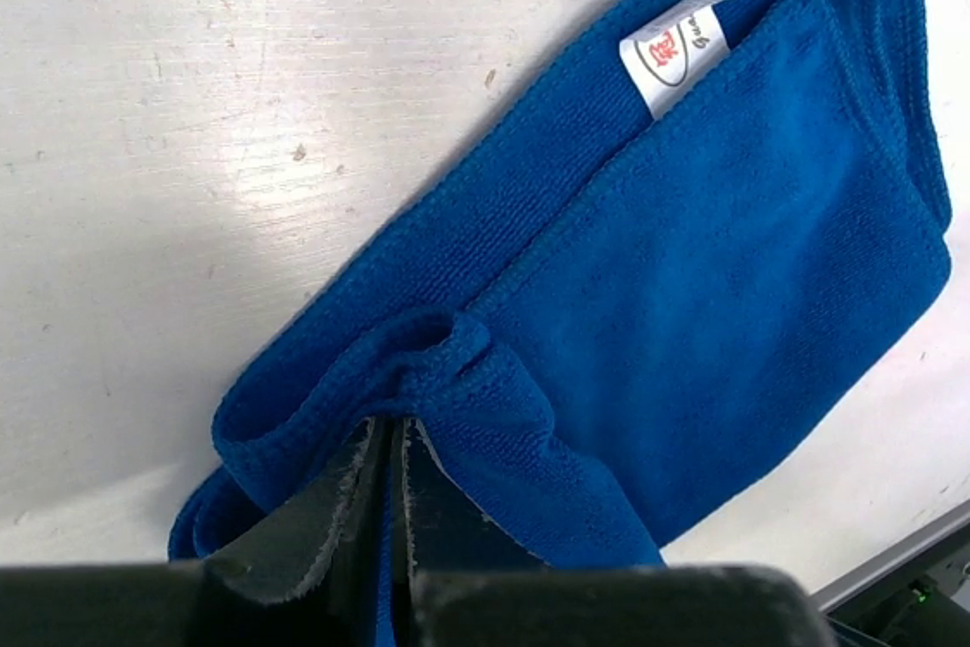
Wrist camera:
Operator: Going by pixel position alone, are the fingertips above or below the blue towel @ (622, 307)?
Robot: Below
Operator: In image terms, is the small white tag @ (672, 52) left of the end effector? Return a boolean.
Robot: False
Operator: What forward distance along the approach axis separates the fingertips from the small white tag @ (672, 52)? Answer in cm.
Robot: 6 centimeters
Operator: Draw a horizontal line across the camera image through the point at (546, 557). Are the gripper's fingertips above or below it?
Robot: Above
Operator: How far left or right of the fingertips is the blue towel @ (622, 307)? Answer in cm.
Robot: 6 centimeters to the right
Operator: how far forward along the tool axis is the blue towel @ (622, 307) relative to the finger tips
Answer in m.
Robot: 0.04 meters
